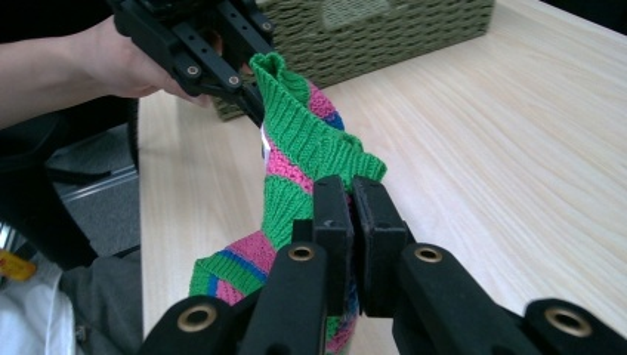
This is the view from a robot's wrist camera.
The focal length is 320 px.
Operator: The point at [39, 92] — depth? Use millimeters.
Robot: That's 273 mm.
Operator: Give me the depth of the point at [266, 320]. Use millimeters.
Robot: Roughly 50 mm from the viewpoint.
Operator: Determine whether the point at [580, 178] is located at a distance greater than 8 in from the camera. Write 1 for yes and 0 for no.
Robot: 1
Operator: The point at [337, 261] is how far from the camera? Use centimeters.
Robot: That's 7.5 cm.
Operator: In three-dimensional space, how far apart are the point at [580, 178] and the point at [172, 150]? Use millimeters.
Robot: 413 mm or so.
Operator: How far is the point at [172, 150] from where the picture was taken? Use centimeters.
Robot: Depth: 38.1 cm.
